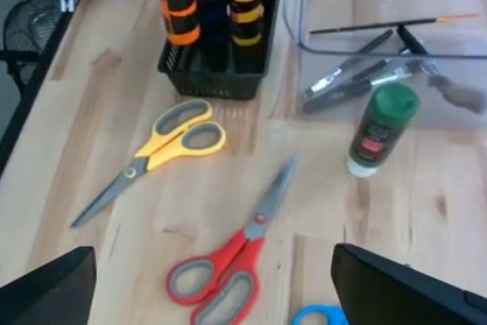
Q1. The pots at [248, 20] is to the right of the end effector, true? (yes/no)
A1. Yes

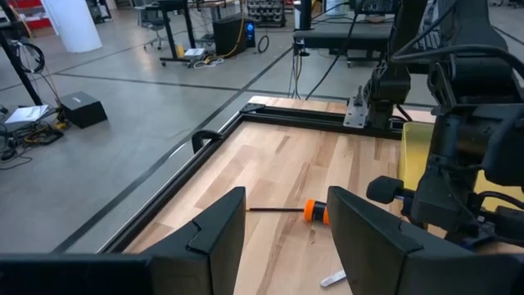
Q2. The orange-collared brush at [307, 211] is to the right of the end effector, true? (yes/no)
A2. Yes

